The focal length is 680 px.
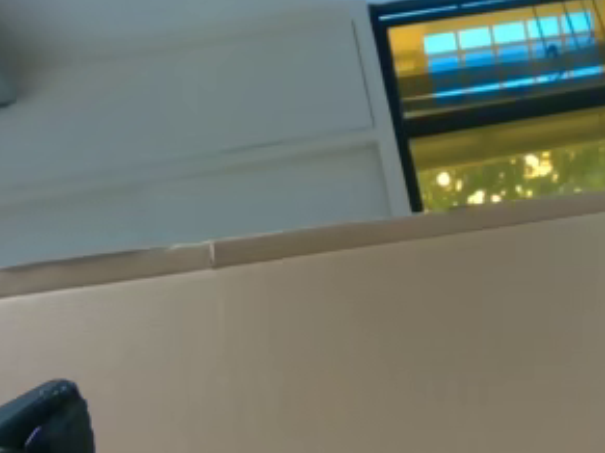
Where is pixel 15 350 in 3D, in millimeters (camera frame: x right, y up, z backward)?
(-315, -136, -829)

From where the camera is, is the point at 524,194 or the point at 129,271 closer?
the point at 129,271

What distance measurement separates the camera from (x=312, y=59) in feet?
9.749

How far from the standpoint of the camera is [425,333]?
2.633ft

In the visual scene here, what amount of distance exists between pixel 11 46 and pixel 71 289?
2502 millimetres

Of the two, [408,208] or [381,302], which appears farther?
[408,208]

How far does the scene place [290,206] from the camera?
280.0 cm

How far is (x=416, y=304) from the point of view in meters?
0.814

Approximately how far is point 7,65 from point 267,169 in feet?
4.123

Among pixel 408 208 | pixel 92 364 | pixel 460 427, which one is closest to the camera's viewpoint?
pixel 460 427

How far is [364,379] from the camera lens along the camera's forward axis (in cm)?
79.1

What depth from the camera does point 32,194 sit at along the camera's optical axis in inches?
116.41

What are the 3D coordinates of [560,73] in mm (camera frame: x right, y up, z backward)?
(1156, 686, -2858)

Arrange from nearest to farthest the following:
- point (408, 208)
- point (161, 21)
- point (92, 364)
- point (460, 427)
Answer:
point (460, 427)
point (92, 364)
point (408, 208)
point (161, 21)

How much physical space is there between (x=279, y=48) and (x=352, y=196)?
76.6 centimetres

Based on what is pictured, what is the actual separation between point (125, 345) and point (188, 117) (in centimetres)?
224.0

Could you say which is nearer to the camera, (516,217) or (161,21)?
(516,217)

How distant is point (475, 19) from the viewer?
9.792 ft

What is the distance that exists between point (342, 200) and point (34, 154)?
1.300m

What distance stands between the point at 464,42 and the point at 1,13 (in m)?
1.912

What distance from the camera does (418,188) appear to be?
2.826 meters

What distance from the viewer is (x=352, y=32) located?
117.78 inches

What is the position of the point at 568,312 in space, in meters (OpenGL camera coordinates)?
(0.327, -0.107, -0.798)
